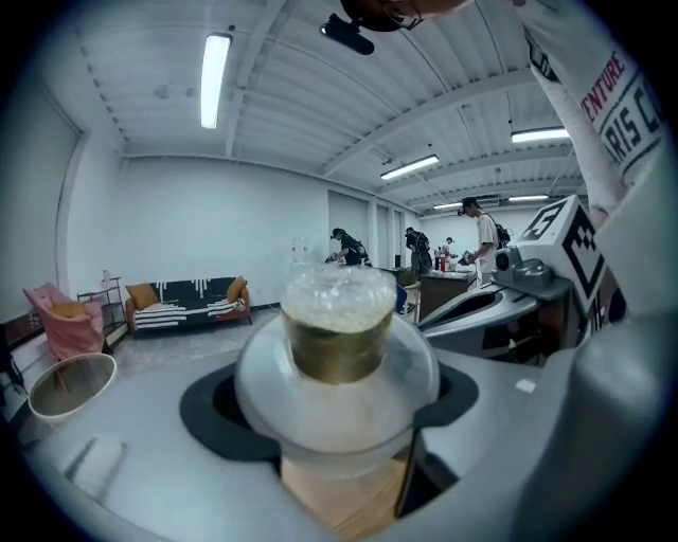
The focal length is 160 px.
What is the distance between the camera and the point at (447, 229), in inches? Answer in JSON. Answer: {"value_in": 203}
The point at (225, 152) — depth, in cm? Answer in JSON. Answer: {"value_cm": 206}
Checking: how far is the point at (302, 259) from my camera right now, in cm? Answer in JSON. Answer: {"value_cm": 281}
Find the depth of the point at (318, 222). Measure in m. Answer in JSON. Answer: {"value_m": 3.50}
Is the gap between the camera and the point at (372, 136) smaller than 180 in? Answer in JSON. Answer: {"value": true}
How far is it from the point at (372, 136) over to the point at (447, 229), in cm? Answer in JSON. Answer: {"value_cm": 482}
